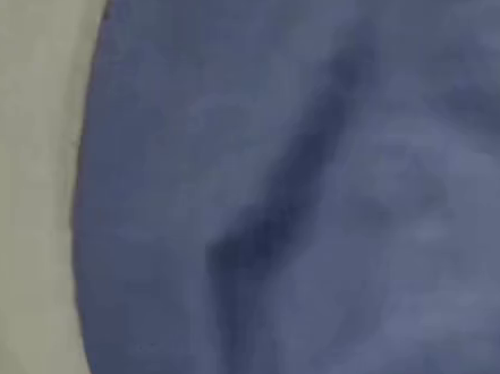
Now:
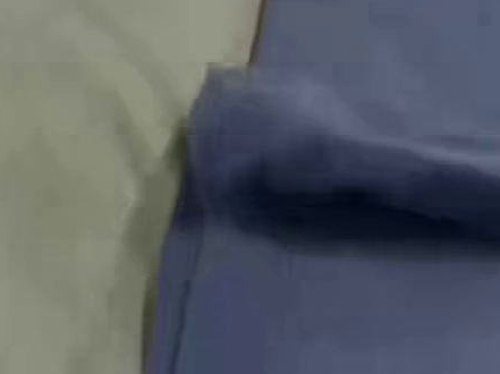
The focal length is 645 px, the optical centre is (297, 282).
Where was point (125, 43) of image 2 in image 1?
out of view
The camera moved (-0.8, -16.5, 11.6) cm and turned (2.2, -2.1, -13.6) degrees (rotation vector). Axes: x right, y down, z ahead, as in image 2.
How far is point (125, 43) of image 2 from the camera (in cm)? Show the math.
Same point in image 1: out of view, so can't triangulate
Depth ≈ 16.5 cm
